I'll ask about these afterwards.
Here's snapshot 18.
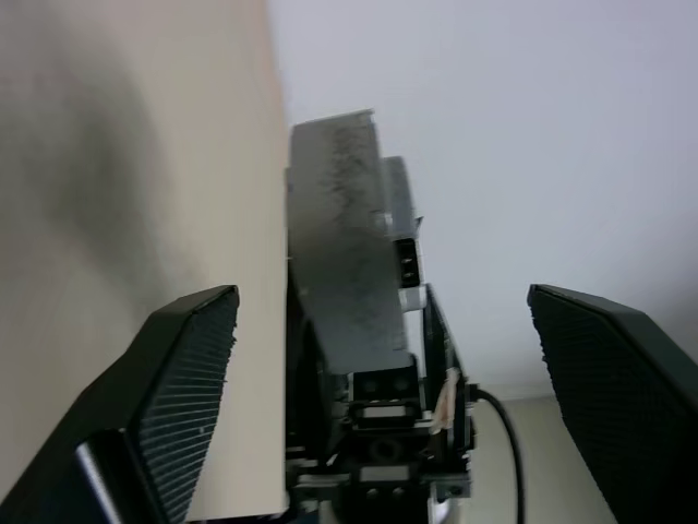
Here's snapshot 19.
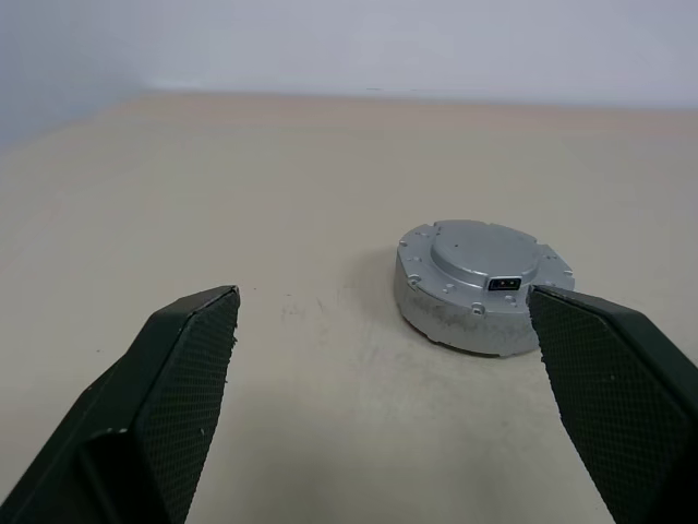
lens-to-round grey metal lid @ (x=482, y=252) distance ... 0.204 m
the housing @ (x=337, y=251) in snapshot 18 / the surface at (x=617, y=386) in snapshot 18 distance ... 0.061 m
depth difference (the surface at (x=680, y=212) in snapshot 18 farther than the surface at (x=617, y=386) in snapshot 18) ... 0.769 m
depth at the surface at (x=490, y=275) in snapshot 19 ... 0.189 m
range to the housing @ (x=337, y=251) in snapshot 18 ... 0.101 m
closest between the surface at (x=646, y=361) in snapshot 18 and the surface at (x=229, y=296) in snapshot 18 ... The surface at (x=646, y=361) in snapshot 18
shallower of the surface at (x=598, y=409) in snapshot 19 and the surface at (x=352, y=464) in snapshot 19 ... The surface at (x=598, y=409) in snapshot 19
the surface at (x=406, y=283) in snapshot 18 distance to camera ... 0.105 m
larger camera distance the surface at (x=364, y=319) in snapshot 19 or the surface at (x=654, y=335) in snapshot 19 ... The surface at (x=364, y=319) in snapshot 19
